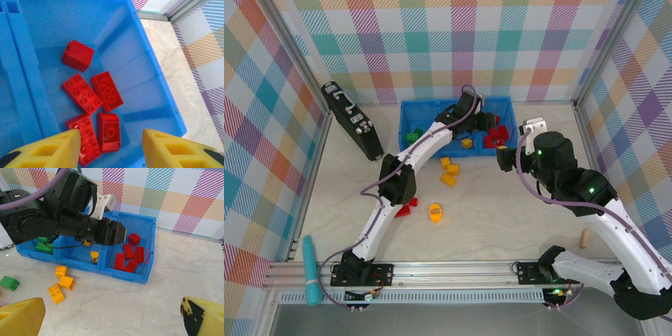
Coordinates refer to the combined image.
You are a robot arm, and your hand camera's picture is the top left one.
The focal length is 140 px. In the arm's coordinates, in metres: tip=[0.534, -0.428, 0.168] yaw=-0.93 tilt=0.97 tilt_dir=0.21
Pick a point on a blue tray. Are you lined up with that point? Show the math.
Blue tray: pixel (119, 52)
Spot straight below the gripper: (63, 139)
Gap right in the picture ≈ 0.057 m
Gap up in the picture ≈ 0.130 m
Picture right, in the arm's axes = (cos(yaw), sin(yaw)) = (cos(-0.93), sin(-0.93)) = (0.598, -0.802)
Picture up, in the arm's axes = (-sin(yaw), cos(yaw)) = (0.802, 0.598)
Move = gap right · picture right + gap up · picture up = 0.057 · (0.598, -0.802) + 0.130 · (0.802, 0.598) = (0.138, 0.032) m
Goal = tip + move = (0.534, -0.428) + (0.138, 0.032) = (0.672, -0.396) m
Length of the move = √(0.138² + 0.032²) = 0.142 m
Lined up (within 0.02 m)? 0.142 ≥ 0.02, so no
